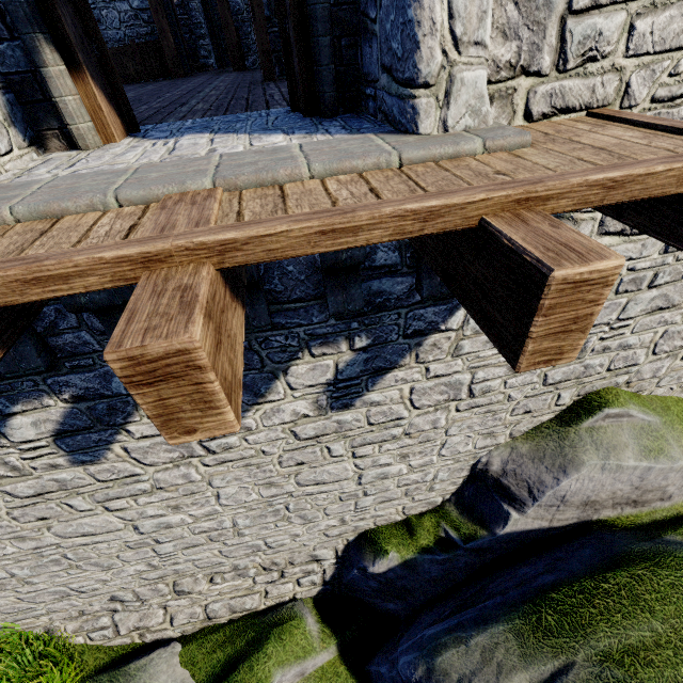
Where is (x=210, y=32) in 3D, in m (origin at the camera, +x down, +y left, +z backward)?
(-14.07, 5.95, -15.55)

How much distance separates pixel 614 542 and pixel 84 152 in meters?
8.10

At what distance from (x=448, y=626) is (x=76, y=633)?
763 centimetres

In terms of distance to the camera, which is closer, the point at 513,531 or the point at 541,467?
the point at 541,467

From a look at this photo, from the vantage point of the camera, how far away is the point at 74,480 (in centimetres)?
423

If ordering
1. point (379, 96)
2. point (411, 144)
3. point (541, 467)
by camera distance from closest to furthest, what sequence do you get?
point (411, 144), point (379, 96), point (541, 467)

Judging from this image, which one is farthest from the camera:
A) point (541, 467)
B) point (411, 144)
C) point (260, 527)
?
point (260, 527)

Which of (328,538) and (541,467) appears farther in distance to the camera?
(328,538)

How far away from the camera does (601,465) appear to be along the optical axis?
514cm

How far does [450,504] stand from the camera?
22.1 ft

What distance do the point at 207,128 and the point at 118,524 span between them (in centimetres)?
548

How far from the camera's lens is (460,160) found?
2.00 m

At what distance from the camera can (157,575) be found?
652cm

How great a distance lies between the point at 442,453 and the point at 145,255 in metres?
5.29

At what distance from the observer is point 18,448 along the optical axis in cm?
370

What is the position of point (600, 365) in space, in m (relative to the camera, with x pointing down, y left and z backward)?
(0.34, -3.64, -4.80)

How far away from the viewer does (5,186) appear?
2.15m

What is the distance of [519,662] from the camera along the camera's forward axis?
483 centimetres

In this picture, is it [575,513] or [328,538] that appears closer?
[575,513]

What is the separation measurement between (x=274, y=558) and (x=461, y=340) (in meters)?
6.16

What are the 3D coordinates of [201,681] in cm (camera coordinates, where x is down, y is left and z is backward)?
(689, 284, -692)

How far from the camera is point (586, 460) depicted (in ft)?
17.0

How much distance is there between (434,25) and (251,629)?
9.85 meters
